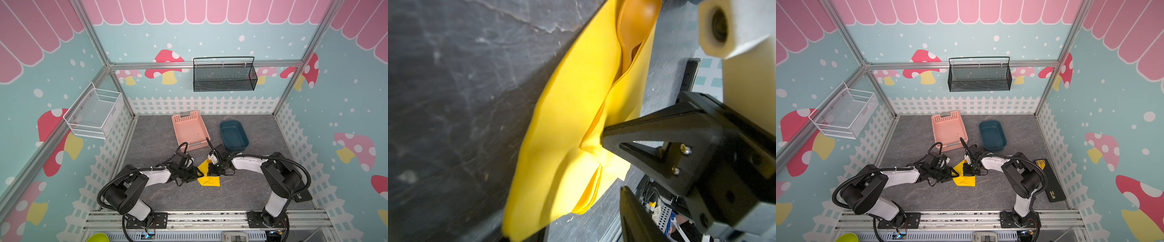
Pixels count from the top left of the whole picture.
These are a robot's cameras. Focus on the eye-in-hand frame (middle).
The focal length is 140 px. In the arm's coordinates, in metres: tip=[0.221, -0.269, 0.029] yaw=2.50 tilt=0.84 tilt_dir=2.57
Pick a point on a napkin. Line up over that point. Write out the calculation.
Napkin: pixel (566, 125)
Going straight down, the gripper lands at: (567, 181)
Gap right in the image: about 0.003 m
Gap up in the image: about 0.042 m
Image right, in the arm's axes = (cos(yaw), sin(yaw)) = (cos(2.50), sin(2.50)) = (-0.801, 0.598)
Image up, in the arm's axes = (-sin(yaw), cos(yaw)) = (-0.598, -0.801)
Move = gap right * image right + gap up * image up = 0.003 * (-0.801, 0.598) + 0.042 * (-0.598, -0.801) = (-0.028, -0.032) m
Goal = tip + move = (0.221, -0.269) + (-0.028, -0.032) = (0.193, -0.301) m
Length of the move = sqrt((-0.028)^2 + (-0.032)^2) = 0.043 m
Already lined up (within 0.02 m)? 0.043 >= 0.02, so no
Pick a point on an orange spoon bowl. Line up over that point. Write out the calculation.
Orange spoon bowl: pixel (635, 22)
Going straight down, the gripper lands at: (567, 181)
Gap right in the image: about 0.069 m
Gap up in the image: about 0.104 m
Image right, in the arm's axes = (cos(yaw), sin(yaw)) = (cos(2.50), sin(2.50)) = (-0.801, 0.598)
Image up, in the arm's axes = (-sin(yaw), cos(yaw)) = (-0.598, -0.801)
Move = gap right * image right + gap up * image up = 0.069 * (-0.801, 0.598) + 0.104 * (-0.598, -0.801) = (-0.117, -0.042) m
Goal = tip + move = (0.221, -0.269) + (-0.117, -0.042) = (0.104, -0.311) m
Length of the move = sqrt((-0.117)^2 + (-0.042)^2) = 0.124 m
Already lined up (within 0.02 m)? 0.124 >= 0.02, so no
